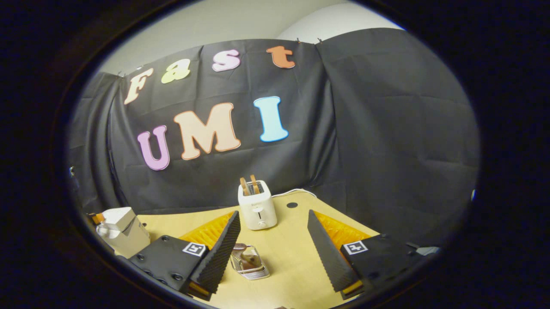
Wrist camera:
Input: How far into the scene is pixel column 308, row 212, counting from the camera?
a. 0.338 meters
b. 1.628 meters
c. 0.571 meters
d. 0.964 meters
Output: c. 0.571 meters
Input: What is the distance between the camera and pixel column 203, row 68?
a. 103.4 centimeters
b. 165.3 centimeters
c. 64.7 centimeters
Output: c. 64.7 centimeters
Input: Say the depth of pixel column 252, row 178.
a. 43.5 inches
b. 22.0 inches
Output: b. 22.0 inches
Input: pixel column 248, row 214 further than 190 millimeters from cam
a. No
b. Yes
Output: b. Yes
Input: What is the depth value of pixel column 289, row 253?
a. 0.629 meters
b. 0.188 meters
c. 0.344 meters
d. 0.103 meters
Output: c. 0.344 meters
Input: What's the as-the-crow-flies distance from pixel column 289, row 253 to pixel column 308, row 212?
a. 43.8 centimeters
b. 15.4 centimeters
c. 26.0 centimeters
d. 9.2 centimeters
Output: c. 26.0 centimeters
